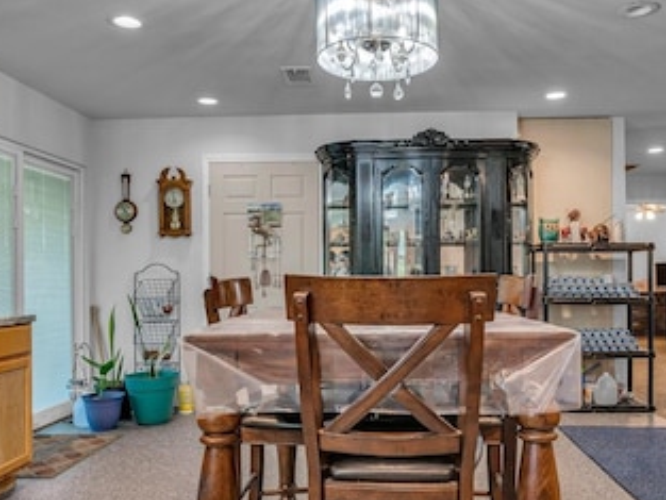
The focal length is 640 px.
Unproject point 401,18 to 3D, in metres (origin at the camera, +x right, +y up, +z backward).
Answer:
(0.26, 0.87, -2.47)

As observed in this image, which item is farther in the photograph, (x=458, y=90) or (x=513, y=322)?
(x=458, y=90)

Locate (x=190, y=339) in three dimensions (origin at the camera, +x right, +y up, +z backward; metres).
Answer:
(-0.35, -0.23, -1.61)

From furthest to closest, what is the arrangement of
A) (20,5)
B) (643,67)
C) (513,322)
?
(643,67) > (20,5) > (513,322)

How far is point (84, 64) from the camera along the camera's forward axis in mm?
4195

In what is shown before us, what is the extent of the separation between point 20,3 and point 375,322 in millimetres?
2888

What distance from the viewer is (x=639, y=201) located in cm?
835

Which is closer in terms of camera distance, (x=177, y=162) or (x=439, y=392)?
(x=439, y=392)

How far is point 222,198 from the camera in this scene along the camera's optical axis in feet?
17.7

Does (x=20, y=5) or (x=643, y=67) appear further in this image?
(x=643, y=67)

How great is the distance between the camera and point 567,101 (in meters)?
4.81

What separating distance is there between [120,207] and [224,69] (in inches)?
70.9

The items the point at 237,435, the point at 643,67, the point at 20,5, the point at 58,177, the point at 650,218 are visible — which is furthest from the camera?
the point at 650,218

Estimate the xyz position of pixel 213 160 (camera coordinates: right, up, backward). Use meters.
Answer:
(-0.97, 0.72, -5.43)

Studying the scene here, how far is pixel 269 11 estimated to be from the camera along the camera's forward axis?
3.34m

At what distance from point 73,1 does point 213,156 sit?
7.26 feet

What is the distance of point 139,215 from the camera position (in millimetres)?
5460

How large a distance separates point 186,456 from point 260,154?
2.59 m

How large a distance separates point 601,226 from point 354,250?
2019mm

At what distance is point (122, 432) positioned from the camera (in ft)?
14.6

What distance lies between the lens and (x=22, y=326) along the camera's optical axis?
3.36 metres

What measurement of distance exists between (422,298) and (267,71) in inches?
127

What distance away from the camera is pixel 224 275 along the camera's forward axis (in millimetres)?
5387
